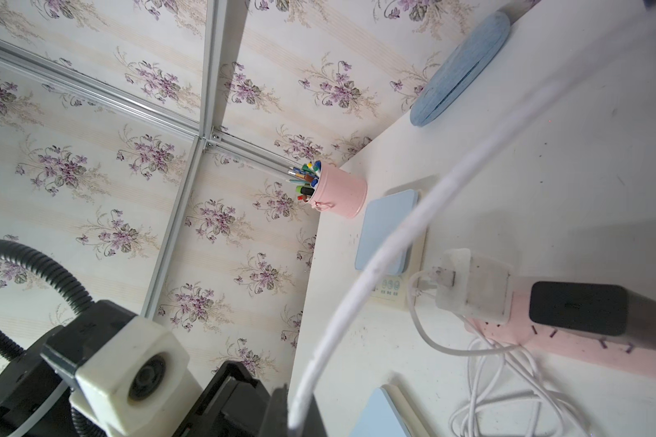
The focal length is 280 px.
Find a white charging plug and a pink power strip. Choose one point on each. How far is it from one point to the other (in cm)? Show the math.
White charging plug: pixel (472, 277), depth: about 24.4 cm
Pink power strip: pixel (604, 351), depth: about 19.3 cm
Difference in the image plane: about 7.4 cm
Depth difference = 24.4 - 19.3 = 5.1 cm
Total distance = sqrt(difference in the image plane^2 + depth difference^2) = sqrt(7.4^2 + 5.1^2) = 9.0 cm
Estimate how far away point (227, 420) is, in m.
0.151
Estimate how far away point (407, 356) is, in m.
0.389
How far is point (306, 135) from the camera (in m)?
0.738
